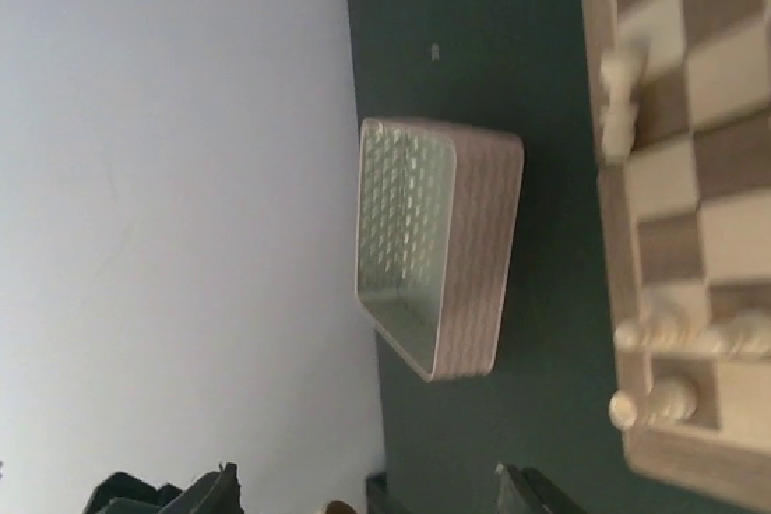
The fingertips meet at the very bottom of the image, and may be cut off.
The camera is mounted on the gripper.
(1) On which side, left or right, of the fingers is the grey tray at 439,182? Use a full sentence.
Solution: Horizontally, the grey tray is offset from the gripper to the right.
(2) Depth reading at the grey tray? Use a full sentence.
Solution: As far as I can tell, the grey tray is 47.0 centimeters from the camera.
(3) Measured only along the gripper's pointing direction, how far away from the fingertips is the light square at 743,226? Use a full sentence.
Solution: Moving straight along its axis, the tool tip reaches the level of the light square at 743,226 after 11.9 centimeters.
(4) I need to center on the light square at 743,226. Shift left or right? Use a full sentence.
Solution: In the photo, the light square at 743,226 is found to the right of the gripper.
(5) For pointing straight at the light square at 743,226, is the needed shift up or down in the camera frame? Use a full sentence.
Solution: In the camera picture, the vertical way to aim at the light square at 743,226 is up.
